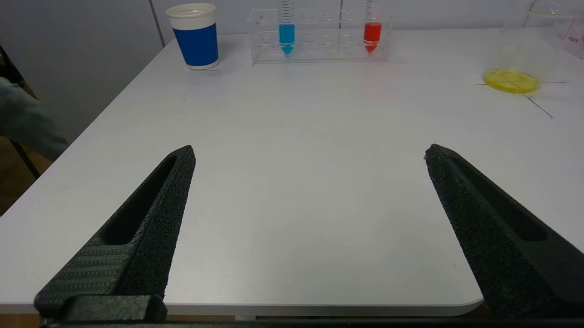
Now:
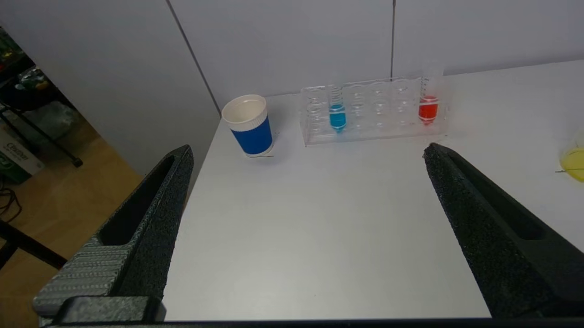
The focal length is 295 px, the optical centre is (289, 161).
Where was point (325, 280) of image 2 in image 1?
[263, 151]
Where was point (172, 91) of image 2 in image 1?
[113, 18]
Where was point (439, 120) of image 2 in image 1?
[382, 47]
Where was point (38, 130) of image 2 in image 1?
out of view
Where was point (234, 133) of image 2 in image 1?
[176, 33]
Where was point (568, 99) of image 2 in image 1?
[487, 46]
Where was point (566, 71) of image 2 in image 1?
[485, 32]
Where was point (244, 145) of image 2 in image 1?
[187, 53]
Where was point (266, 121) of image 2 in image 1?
[214, 27]
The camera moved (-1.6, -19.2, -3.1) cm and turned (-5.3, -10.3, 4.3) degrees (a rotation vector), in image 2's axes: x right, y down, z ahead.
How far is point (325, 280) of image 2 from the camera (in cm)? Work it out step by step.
In image 1: (263, 151)
Lens distortion: small
Corrected for the turn = (263, 151) rotated by (5.3, 10.3, -4.3) degrees = (314, 123)
Disparity in y = 123 - 280 = -157 px
Pixels from centre = 123 - 161 = -38 px
Depth = (focal length * move down - pixels from centre * move ahead) / disparity = (295 * (-19.2) - (-38) * (-3.1)) / (-157) = (-5664 - 117.8) / (-157) = -5781.8 / (-157) = 36.8 cm
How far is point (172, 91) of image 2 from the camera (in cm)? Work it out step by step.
In image 1: (113, 18)
Lens distortion: small
Corrected for the turn = (113, 18) rotated by (5.3, 10.3, -4.3) degrees = (162, 9)
Disparity in y = 9 - 91 = -82 px
Pixels from centre = 9 - 161 = -152 px
Depth = (focal length * move down - pixels from centre * move ahead) / disparity = (295 * (-19.2) - (-152) * (-3.1)) / (-82) = (-5664 - 471.2) / (-82) = -6135.2 / (-82) = 74.8 cm
